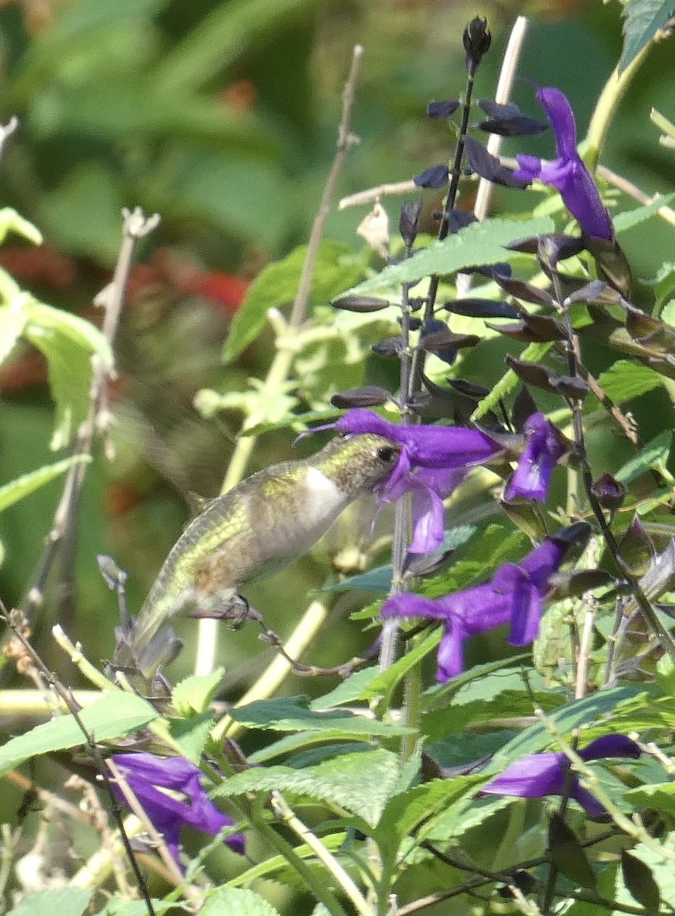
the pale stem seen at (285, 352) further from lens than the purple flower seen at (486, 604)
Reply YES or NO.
YES.
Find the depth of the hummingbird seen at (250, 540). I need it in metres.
0.486 metres.
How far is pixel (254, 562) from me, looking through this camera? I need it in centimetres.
48.2 centimetres.
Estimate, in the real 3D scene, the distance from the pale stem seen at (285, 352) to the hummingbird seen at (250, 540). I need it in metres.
0.084 metres.
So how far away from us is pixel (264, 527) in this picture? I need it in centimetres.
48.5 centimetres.
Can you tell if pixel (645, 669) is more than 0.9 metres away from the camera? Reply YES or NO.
NO.
